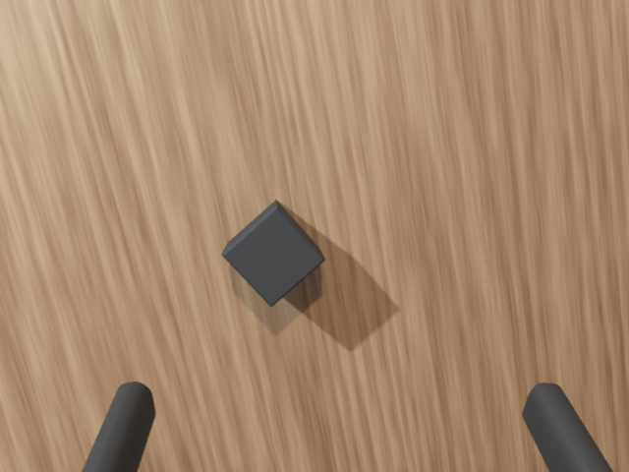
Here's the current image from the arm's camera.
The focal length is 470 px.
Q: Say the depth of the block seen at (273, 254). Give it in centimeters.
A: 21
Q: how far between the surface at (69, 411) and the block seen at (273, 254)
Give it in centimeters.
A: 14
Q: Checking: how far is the surface at (308, 188) from my camera right now, in centimeters?
A: 23
Q: At what distance from the camera does the surface at (69, 411) appear, in centimeters?
A: 24
Q: What depth would a depth sensor at the camera report for the surface at (15, 416), in centimeters?
A: 24
